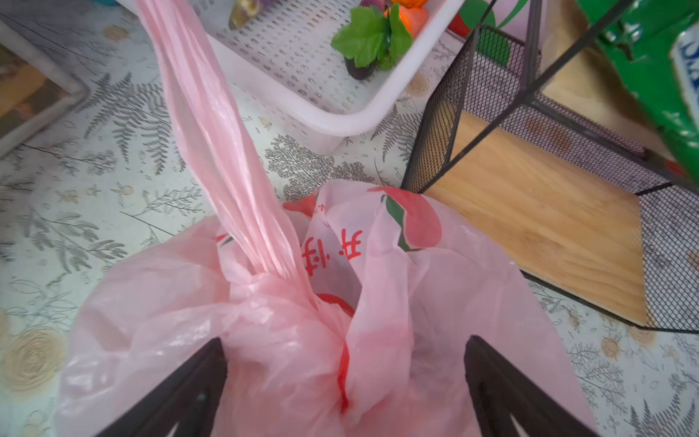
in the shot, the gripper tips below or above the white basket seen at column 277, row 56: below
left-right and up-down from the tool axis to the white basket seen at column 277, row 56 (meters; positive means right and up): [-0.074, 0.110]
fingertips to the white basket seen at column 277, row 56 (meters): 0.297
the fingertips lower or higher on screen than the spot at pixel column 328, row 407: higher
